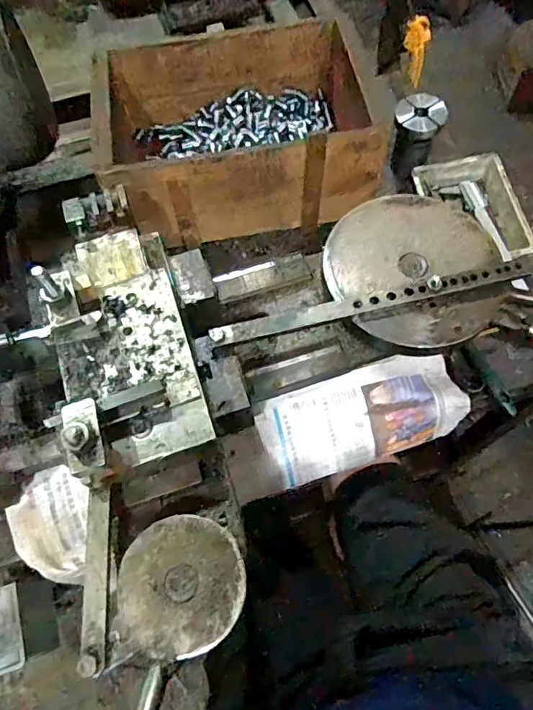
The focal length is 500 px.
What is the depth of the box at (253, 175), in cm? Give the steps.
Endpoints: (94, 130), (389, 130)
True size ≈ 40.8 cm
Size in pixels = 389 - 94 = 295 px
Distance = focal length · true size / size in pixels = 500 · 40.8 / 295 = 69.2 cm
